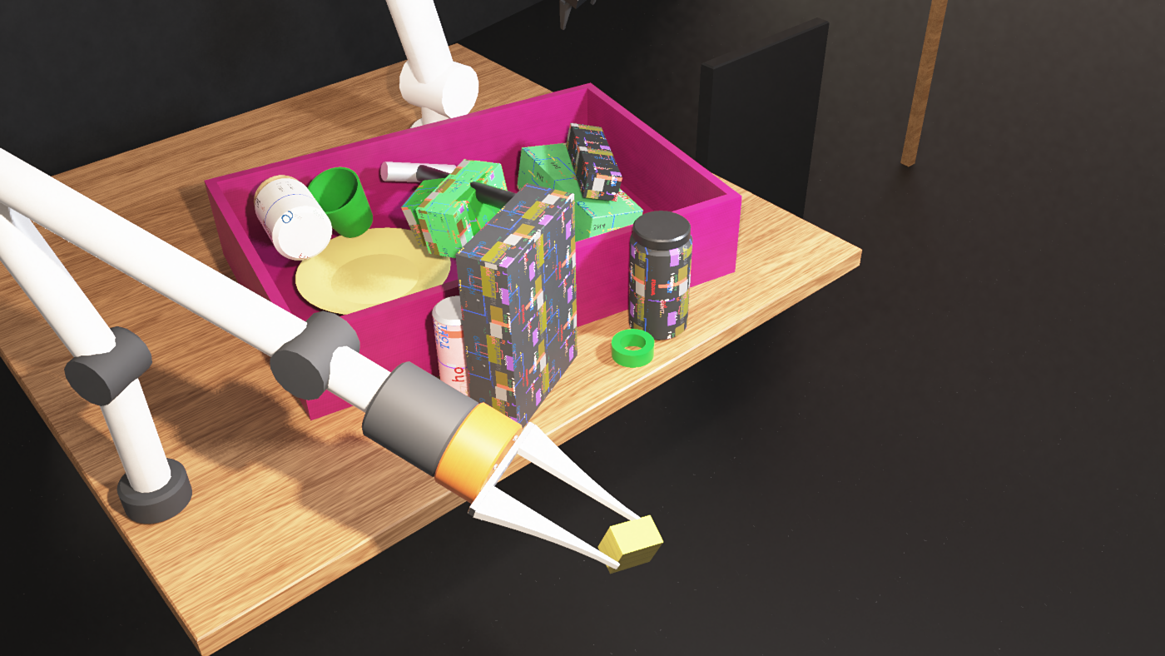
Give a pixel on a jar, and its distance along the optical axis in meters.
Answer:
(660,274), 1.266 meters

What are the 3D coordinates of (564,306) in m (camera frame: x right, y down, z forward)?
(-0.021, -0.025, 1.231)

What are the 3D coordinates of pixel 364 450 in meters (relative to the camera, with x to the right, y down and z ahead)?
(-0.243, 0.137, 1.185)

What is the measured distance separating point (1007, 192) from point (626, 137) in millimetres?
2228

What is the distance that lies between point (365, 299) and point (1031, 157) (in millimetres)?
2866

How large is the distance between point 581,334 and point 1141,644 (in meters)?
1.419

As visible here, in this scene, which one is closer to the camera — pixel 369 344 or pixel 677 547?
pixel 369 344

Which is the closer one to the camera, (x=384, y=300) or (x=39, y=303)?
(x=39, y=303)

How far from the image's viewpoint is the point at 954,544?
2245 mm

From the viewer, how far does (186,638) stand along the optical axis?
2081 mm

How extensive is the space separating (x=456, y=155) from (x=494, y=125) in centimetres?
7.3

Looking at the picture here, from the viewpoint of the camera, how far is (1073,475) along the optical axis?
2.400m

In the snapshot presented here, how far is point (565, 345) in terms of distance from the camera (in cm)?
126.5

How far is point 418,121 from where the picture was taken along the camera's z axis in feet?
5.732

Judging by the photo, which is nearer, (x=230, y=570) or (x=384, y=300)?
(x=230, y=570)

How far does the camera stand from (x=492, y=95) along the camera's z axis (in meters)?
1.901

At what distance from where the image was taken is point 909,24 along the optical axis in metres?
4.493

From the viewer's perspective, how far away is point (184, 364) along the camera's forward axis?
51.55 inches
